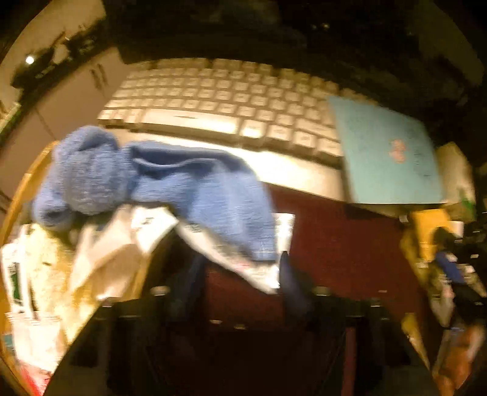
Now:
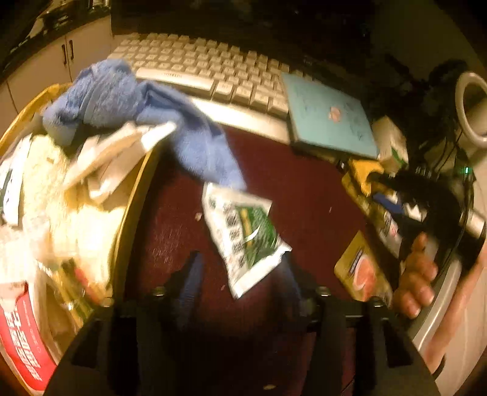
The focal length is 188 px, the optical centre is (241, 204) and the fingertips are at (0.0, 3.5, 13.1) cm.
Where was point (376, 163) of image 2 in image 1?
[442, 211]
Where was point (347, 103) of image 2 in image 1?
[409, 130]
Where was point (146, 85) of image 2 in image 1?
[132, 151]
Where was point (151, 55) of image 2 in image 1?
[161, 89]
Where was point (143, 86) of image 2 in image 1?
[127, 154]
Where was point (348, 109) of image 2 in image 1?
[411, 139]
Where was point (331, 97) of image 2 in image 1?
[390, 125]
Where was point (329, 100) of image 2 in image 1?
[389, 130]
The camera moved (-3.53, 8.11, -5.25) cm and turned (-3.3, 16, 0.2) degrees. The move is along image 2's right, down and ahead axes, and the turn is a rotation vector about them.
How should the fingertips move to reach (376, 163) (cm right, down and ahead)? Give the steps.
Same point in image 1: (442, 211)
Lens distortion: too large to triangulate
Depth by eye ~ 22.6 cm
Right of the camera ~ 20.4 cm
Down from the camera ~ -6.1 cm
Offset = (right, down, depth) - fingertips = (20.4, -6.1, 22.6) - (0.0, 3.5, 13.1) = (20.4, -9.6, 9.5) cm
Would closing now pinch that exact spot? no
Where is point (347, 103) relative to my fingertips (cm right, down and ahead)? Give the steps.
Same point in image 1: (409, 130)
Lens distortion: too large to triangulate
Depth by eye ~ 22.0 cm
Right of the camera ~ 15.8 cm
Down from the camera ~ -15.1 cm
Offset = (right, down, depth) - fingertips = (15.8, -15.1, 22.0) - (0.0, 3.5, 13.1) = (15.8, -18.6, 8.9) cm
Would closing now pinch that exact spot? no
